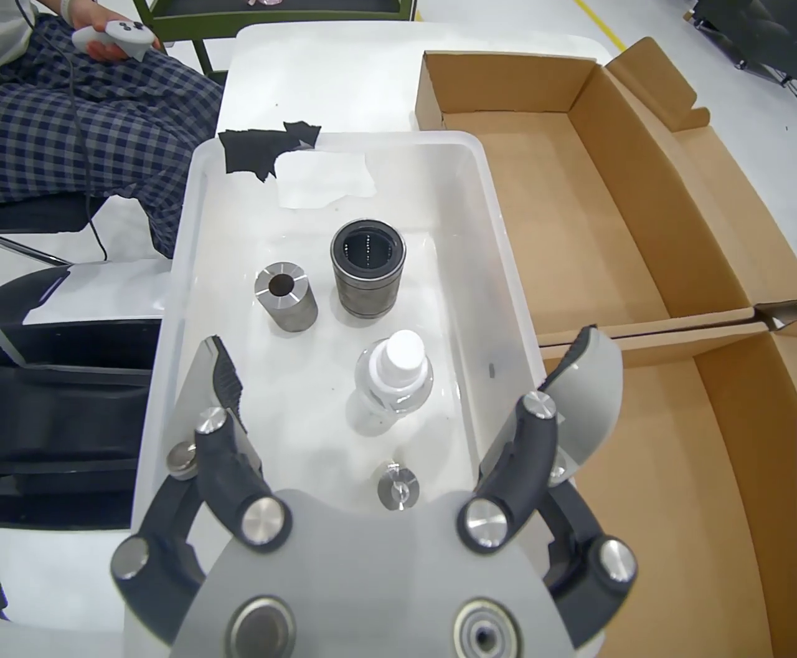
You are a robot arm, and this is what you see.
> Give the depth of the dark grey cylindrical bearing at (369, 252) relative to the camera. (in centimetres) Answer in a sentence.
In camera coordinates, the dark grey cylindrical bearing at (369, 252) has a depth of 22.3 cm.
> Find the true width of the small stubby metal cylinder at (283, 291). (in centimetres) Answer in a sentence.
The small stubby metal cylinder at (283, 291) has a width of 3.4 cm.
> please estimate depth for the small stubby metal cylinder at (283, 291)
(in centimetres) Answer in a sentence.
The small stubby metal cylinder at (283, 291) has a depth from the camera of 22.1 cm.
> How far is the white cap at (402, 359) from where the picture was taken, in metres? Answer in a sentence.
Relative to the camera, the white cap at (402, 359) sits at a depth of 0.107 m.
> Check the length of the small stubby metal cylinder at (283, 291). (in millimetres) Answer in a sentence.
The actual length of the small stubby metal cylinder at (283, 291) is close to 57 mm.
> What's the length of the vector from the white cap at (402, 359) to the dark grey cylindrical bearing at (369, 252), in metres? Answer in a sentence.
The estimated distance from the dark grey cylindrical bearing at (369, 252) to the white cap at (402, 359) is 0.134 m.
